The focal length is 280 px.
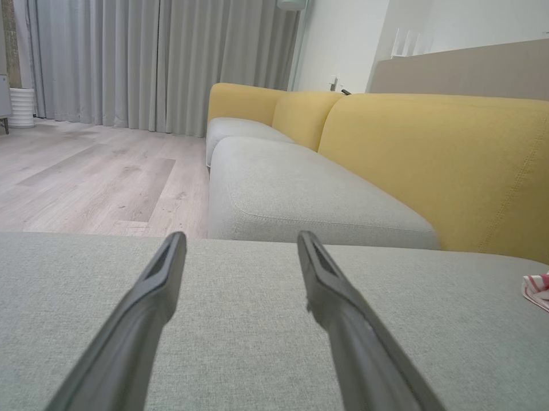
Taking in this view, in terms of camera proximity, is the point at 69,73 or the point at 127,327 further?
the point at 69,73

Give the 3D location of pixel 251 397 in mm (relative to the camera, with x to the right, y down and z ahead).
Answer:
(-15, 132, 184)

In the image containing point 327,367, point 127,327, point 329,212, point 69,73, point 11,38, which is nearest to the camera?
point 127,327

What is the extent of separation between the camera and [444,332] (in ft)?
0.942

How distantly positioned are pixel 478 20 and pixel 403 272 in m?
1.631

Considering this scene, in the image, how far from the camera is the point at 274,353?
222mm

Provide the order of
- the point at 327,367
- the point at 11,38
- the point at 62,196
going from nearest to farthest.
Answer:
the point at 327,367
the point at 62,196
the point at 11,38

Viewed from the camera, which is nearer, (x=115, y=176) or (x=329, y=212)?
(x=329, y=212)

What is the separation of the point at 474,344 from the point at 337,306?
0.288 meters

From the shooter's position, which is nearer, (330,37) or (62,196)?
(62,196)

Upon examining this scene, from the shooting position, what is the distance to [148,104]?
3.256 meters

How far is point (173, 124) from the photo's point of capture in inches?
133.97

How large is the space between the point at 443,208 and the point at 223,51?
10.622 ft

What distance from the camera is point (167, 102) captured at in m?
3.303

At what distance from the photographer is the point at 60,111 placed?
3.003m

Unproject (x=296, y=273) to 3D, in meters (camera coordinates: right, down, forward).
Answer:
(0.026, 0.083, 0.343)

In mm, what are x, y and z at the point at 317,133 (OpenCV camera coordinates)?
(249, -427, 1734)

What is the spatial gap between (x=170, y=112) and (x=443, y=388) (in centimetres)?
366.1

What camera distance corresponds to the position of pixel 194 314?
9.57 inches

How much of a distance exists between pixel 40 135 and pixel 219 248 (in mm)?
2833

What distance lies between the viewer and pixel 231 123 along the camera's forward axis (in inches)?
87.63

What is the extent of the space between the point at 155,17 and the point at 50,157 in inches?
84.81

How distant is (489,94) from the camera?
3.560ft
